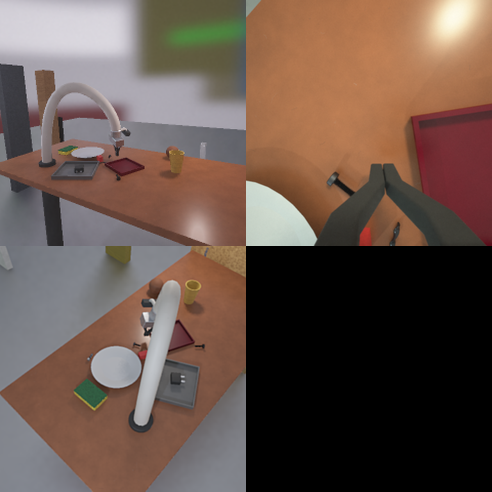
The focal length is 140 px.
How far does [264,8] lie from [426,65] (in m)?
0.20

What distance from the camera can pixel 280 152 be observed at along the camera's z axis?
0.18m

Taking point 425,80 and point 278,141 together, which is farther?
point 278,141

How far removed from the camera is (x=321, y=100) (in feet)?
0.53

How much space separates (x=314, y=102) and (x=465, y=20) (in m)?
0.17

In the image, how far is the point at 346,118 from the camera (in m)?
0.16

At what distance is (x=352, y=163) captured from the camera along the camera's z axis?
0.521ft

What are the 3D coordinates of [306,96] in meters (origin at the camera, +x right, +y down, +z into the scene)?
(-0.073, -0.031, 0.164)

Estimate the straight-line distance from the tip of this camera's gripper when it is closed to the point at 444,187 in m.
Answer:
0.07

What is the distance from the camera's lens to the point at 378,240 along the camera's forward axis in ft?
0.52

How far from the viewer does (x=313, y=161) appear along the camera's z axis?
0.553 feet

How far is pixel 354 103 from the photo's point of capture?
0.15m

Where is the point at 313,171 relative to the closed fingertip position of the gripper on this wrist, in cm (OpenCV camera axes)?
(-7.9, 1.7, 4.5)

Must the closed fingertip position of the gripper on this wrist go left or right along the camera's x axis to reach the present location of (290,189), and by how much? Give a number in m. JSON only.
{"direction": "left", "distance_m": 0.111}

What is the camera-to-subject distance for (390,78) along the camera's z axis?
0.14 meters

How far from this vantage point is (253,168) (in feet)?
0.62

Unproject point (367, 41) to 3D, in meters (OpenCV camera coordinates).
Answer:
(-0.002, -0.083, 0.145)

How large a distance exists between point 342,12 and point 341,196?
20.2 cm

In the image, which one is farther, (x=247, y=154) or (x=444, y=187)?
(x=247, y=154)

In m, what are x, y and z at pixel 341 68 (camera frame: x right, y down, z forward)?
(-0.030, -0.059, 0.153)

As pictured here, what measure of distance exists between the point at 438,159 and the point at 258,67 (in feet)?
0.76

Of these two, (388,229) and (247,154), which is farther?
(247,154)

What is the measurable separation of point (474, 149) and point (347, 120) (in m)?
0.13

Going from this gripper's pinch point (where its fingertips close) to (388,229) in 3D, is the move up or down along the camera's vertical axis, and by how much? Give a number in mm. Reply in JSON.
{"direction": "down", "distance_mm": 76}

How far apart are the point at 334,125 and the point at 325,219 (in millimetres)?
115
